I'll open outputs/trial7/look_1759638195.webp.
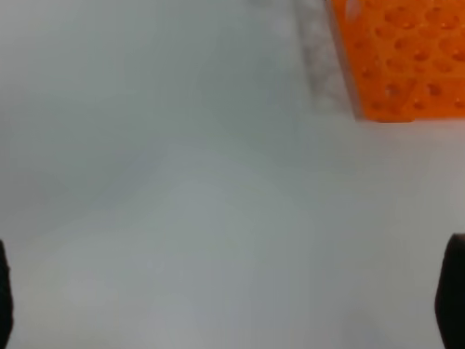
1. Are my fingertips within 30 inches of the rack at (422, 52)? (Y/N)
Y
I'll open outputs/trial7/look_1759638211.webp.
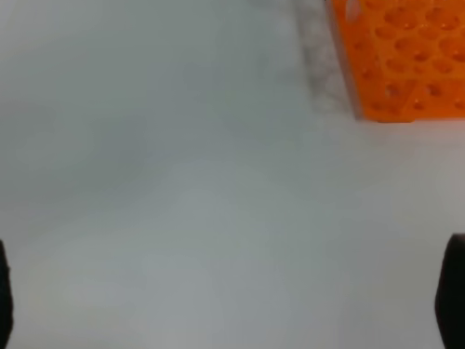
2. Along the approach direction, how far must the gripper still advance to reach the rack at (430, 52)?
~12.3 inches
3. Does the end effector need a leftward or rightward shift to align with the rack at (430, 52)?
Right
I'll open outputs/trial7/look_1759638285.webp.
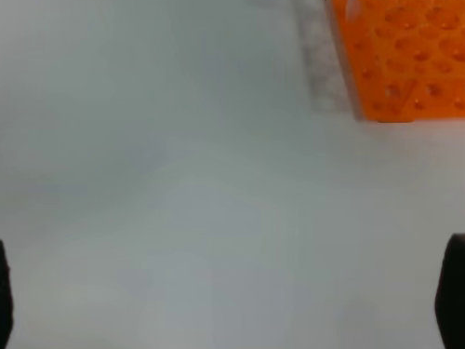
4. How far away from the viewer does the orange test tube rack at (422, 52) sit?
~16.8 inches
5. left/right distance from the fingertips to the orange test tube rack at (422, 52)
Right by 6.2 inches
